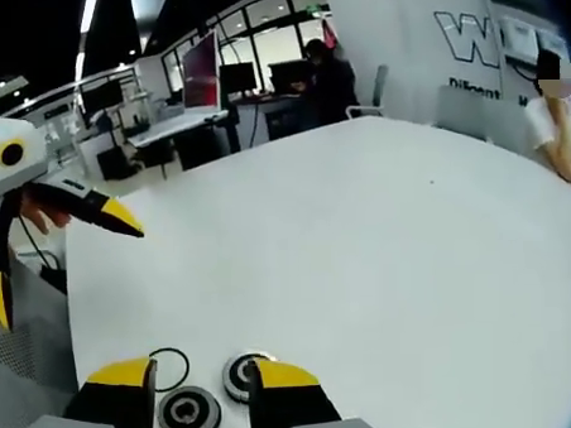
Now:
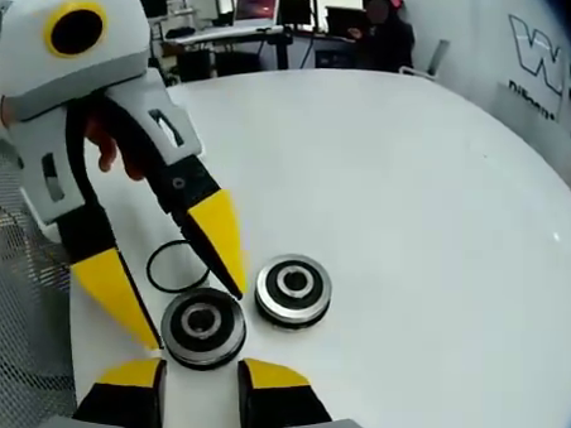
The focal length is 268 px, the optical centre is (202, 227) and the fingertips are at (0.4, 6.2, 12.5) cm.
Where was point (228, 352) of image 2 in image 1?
out of view
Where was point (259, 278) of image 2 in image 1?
[224, 372]
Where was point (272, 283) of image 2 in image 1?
[234, 375]
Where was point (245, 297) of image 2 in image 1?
[217, 385]
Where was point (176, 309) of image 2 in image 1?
[165, 405]
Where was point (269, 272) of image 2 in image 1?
[232, 366]
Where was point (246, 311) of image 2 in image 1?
[220, 396]
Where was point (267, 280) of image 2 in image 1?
[230, 374]
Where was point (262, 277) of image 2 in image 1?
[226, 371]
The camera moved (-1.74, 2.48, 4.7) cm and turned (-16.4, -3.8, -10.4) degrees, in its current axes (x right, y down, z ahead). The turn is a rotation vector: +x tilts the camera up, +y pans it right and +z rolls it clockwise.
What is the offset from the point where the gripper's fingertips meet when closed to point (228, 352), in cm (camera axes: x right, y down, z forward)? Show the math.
In image 1: out of view, so can't triangulate
Estimated depth ≈ 11.6 cm
Right of the camera ≈ 1.2 cm
Down from the camera ≈ 5.9 cm
Offset = (right, down, depth) − fingertips = (1.2, 5.9, 11.6) − (0.4, 6.2, 12.5) = (0.8, -0.3, -0.9) cm
If I closed now, would that point be between the fingertips? yes
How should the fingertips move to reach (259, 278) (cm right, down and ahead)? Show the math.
In image 1: (224, 372)
Lens distortion: large, but it has little effect on this depth
Corrected for the turn = (224, 372) rotated by (16.4, 3.8, 10.4) degrees = (221, 288)
Shift in x = 221 − 259 = -38 px
Pixels from centre = 221 − 202 = 19 px
Depth = (focal length × move right − pixels from centre × move ahead) ÷ shift = (268 × (-1.74) − 19 × 4.7) ÷ (-38) = (-466.32 − 89.3) ÷ (-38) = -555.62 ÷ (-38) = 14.6 cm
Right of the camera = (x − centre x) × depth ÷ focal length = (259 − 202) × 14.6 ÷ 268 = 3.1 cm
Down from the camera = (y − centre y) × depth ÷ focal length = (278 − 227) × 14.6 ÷ 268 = 2.8 cm
Offset = (right, down, depth) − fingertips = (3.1, 2.8, 14.6) − (0.4, 6.2, 12.5) = (2.7, -3.4, 2.1) cm
If I closed now, would that point be between the fingertips? no
